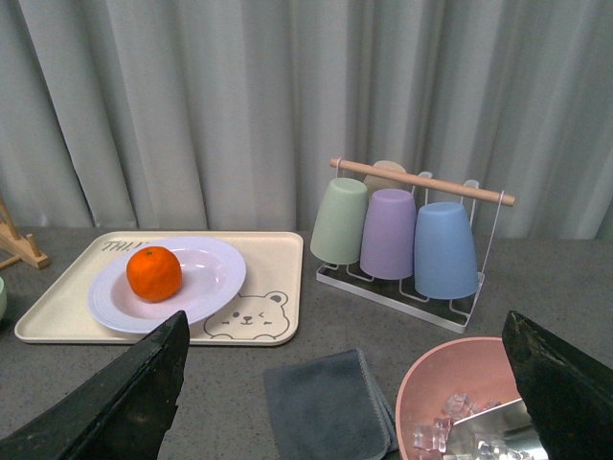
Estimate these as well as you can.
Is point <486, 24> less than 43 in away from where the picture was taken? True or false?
True.
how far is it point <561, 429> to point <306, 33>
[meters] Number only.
0.621
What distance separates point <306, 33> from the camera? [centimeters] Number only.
58.8
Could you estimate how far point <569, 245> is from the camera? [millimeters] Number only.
685
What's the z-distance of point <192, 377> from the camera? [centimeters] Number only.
44.8
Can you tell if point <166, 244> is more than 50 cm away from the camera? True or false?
True.
